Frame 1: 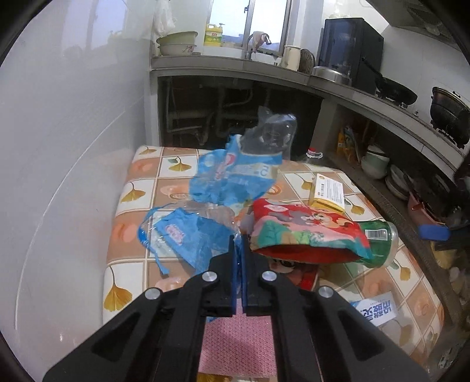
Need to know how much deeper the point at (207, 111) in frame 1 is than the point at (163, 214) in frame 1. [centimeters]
96.5 cm.
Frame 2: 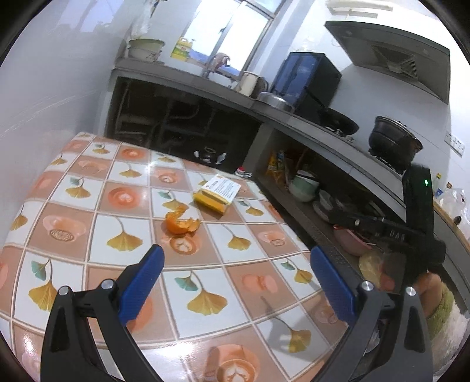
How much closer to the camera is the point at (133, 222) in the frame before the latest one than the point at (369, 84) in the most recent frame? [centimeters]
61.1 cm.
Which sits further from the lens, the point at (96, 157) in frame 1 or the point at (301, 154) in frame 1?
The point at (301, 154) in frame 1.
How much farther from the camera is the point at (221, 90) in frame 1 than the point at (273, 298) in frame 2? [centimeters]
84.9 cm.
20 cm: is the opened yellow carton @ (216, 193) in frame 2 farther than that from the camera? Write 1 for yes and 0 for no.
1
